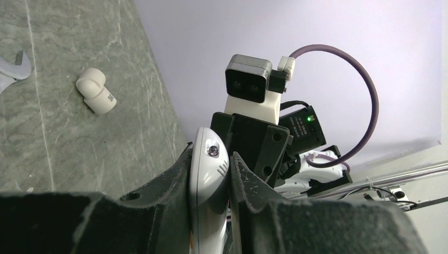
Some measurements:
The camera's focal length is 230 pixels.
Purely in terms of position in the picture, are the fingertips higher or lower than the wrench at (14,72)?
lower
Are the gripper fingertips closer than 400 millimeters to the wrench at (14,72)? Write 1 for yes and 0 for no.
1
